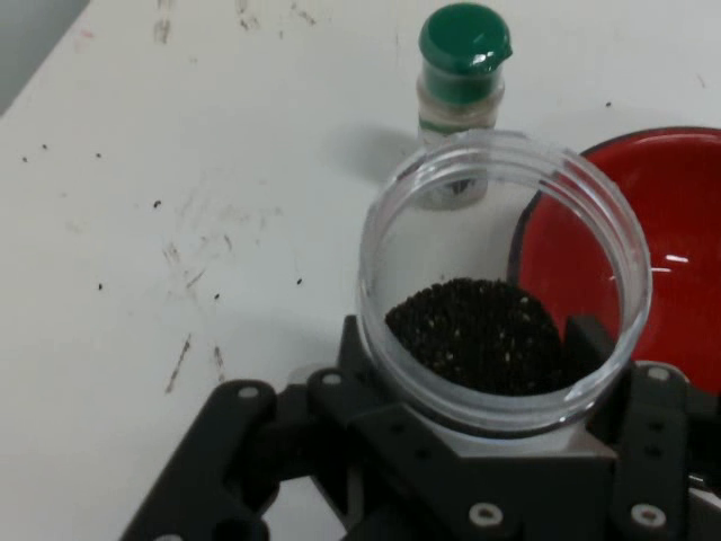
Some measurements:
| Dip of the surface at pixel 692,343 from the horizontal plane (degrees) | 1 |
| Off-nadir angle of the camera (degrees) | 28 |
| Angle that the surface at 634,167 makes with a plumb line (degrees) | 29 |
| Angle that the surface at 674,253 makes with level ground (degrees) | 43 |
